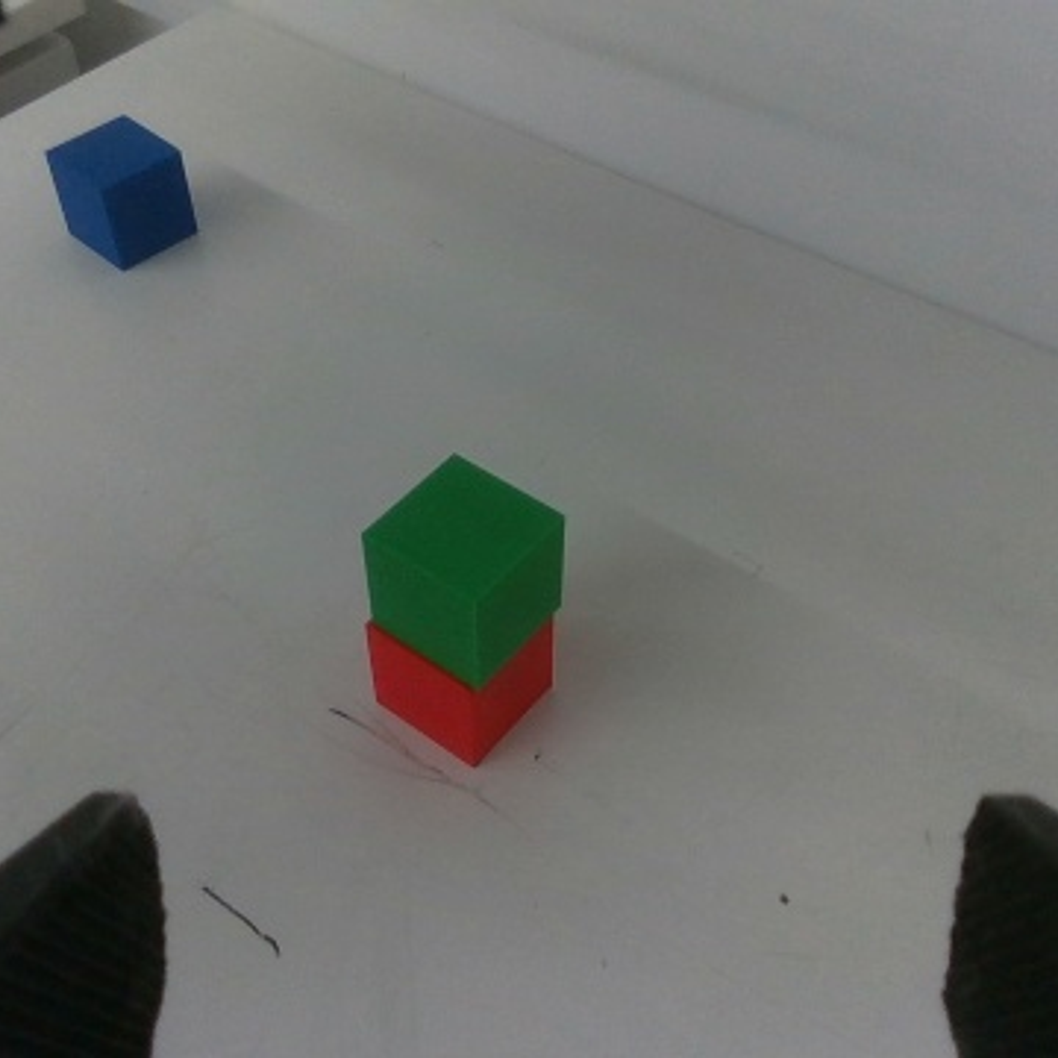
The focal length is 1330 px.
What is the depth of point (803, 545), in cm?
57.4
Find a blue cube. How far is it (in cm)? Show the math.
Position in the image: (119, 171)
Edge pixels: (65, 221), (181, 163)
Span in pixels = √((181 − 65)² + (221 − 163)²) = 130 px
Physical span ≈ 7.1 cm
Depth = focal length × physical span ÷ span in pixels = 1330 × 7.1 ÷ 130 = 72.6 cm
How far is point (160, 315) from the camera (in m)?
0.676
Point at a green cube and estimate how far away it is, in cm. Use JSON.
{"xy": [465, 548], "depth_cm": 41.9}
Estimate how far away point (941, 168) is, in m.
0.640
